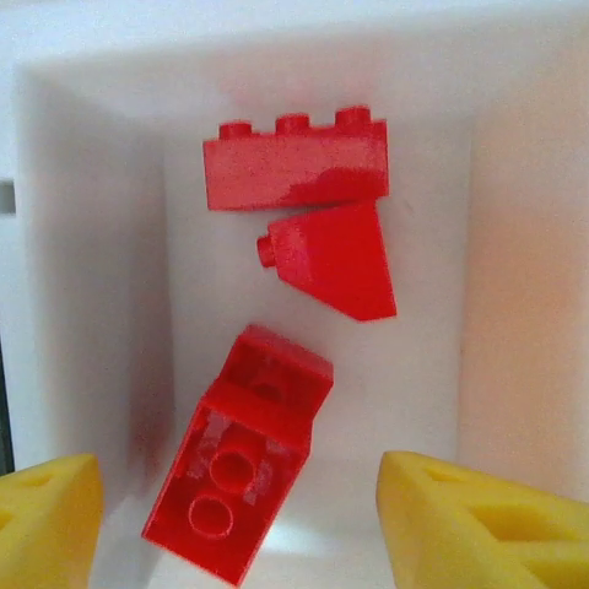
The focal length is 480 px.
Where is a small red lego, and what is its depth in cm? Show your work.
Pixel: (302, 165)
Edges: (206, 167), (387, 151)
Apparent size = √((387 − 206)² + (167 − 151)²) = 182 px
True size ≈ 4.7 cm
Distance from the camera = focal length × true size / apparent size = 480 × 4.7 / 182 = 12.4 cm
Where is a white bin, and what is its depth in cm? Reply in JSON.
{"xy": [130, 287], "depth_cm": 14.5}
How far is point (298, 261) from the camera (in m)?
0.126
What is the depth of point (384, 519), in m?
0.090
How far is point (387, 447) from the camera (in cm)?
16.7
